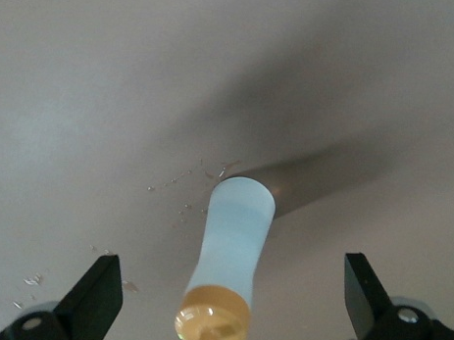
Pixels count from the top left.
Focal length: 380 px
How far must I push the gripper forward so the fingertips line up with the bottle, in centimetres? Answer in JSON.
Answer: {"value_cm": 8.7}
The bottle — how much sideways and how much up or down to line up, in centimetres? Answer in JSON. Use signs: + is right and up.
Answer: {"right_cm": -2.1, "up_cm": -8.9}
